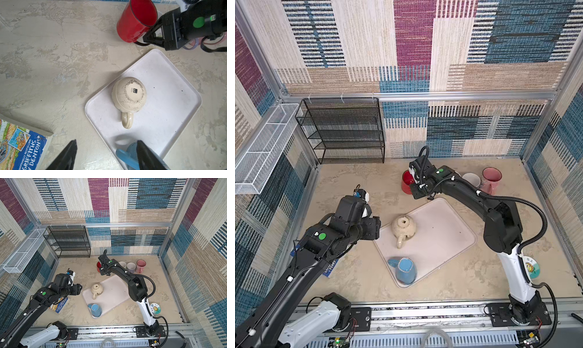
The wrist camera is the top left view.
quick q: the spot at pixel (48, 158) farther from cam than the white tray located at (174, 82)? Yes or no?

no

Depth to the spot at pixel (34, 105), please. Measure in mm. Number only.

272

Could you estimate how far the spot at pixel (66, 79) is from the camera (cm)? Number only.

31.3

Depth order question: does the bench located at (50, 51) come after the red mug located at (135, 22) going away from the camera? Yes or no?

yes

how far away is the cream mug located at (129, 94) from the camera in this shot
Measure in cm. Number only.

24.9

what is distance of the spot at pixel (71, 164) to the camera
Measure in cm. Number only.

7.9

